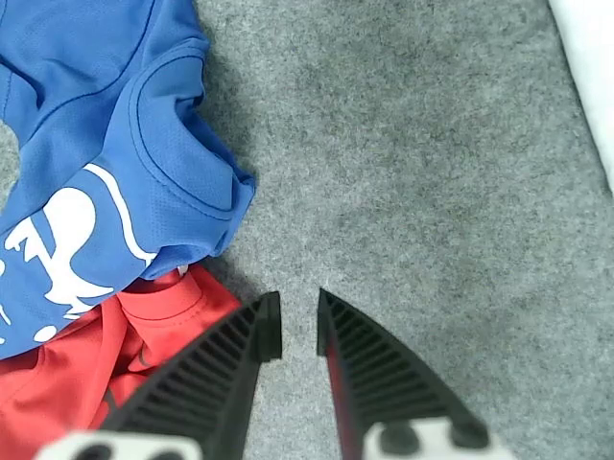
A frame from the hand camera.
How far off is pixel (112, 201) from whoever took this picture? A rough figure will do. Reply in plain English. Along the camera's viewing axis, pixel (112, 201) is 20 centimeters out.
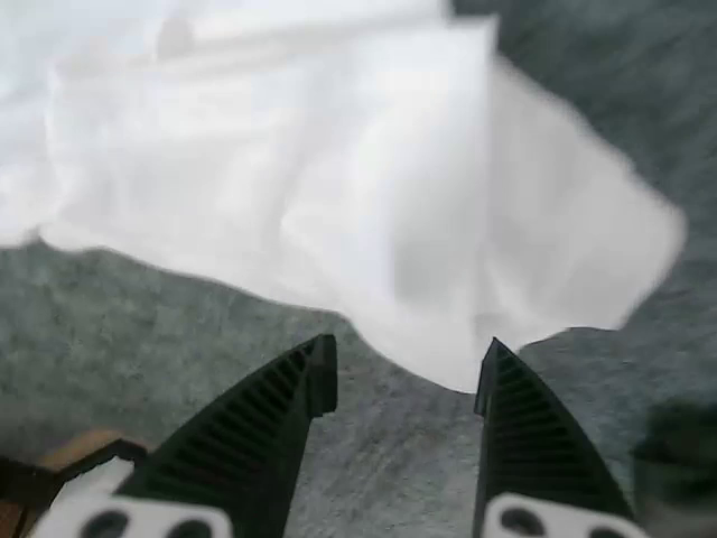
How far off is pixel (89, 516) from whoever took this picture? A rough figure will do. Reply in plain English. Along the camera's viewing axis, pixel (89, 516) is 7 centimeters out.
